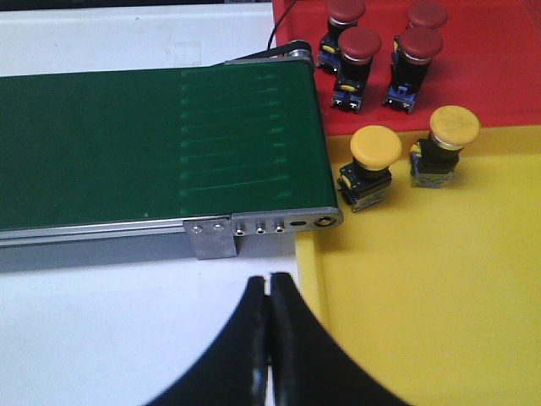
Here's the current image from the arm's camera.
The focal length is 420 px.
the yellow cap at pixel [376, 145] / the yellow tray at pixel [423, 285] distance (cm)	11.9
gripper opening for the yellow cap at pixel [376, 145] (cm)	3.7
